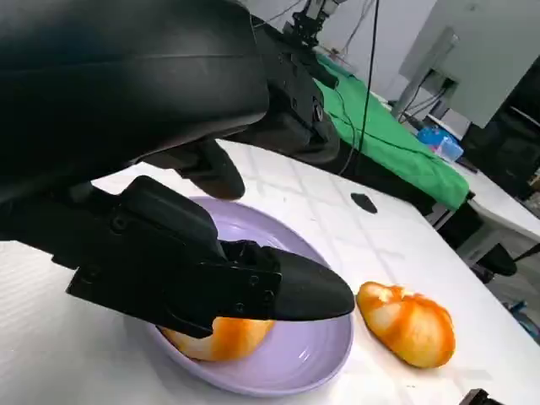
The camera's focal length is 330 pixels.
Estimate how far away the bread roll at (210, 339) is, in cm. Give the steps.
True size ~ 6.4 cm
Edges: (168, 339), (262, 339)
Size in pixels = 262 - 168 = 94 px
Depth = focal length * true size / size in pixels = 330 * 6.4 / 94 = 22.5 cm
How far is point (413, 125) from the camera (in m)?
1.275
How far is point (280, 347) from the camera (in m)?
0.264
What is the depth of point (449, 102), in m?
1.077
